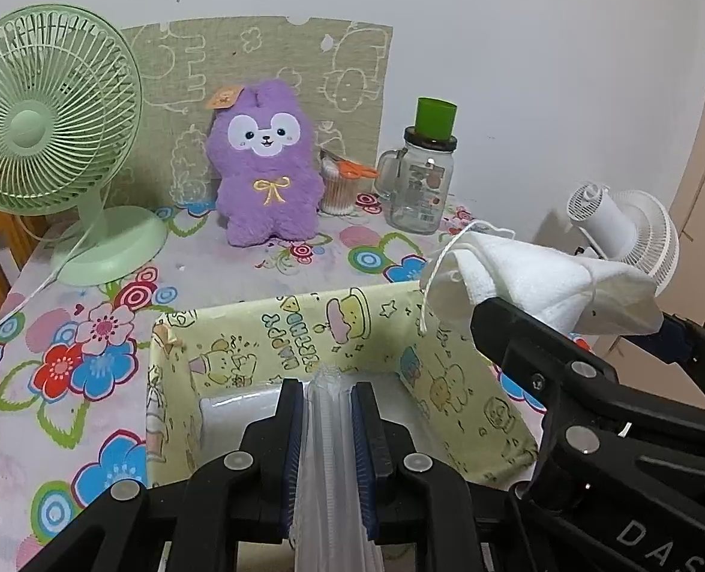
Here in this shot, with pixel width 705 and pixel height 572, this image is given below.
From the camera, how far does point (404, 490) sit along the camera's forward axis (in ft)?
0.225

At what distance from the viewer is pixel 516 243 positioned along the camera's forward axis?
11.7 centimetres

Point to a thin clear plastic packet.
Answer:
[335, 524]

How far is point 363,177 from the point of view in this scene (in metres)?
0.472

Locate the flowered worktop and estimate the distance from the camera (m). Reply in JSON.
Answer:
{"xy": [90, 332], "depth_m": 0.308}

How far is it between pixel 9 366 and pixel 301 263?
0.363 meters

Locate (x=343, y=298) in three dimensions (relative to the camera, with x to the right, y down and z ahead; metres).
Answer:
(-0.006, 0.008, 0.252)

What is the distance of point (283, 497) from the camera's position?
64 millimetres

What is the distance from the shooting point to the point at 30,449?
0.645ft

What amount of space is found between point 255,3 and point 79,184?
12.92 inches

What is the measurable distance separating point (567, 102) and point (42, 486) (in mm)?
975

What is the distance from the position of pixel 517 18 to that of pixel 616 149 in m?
0.471

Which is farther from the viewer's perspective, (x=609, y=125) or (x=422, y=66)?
(x=609, y=125)

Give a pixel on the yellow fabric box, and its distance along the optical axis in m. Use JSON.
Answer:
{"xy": [438, 379], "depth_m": 0.251}

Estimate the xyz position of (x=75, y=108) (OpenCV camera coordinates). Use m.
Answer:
(-0.232, -0.155, 0.221)

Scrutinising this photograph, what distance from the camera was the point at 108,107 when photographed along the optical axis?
0.246 m

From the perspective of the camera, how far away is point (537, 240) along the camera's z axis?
0.824 m

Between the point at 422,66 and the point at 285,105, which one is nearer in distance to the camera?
the point at 285,105

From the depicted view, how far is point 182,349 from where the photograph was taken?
22.4 cm

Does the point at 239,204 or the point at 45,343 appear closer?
the point at 45,343
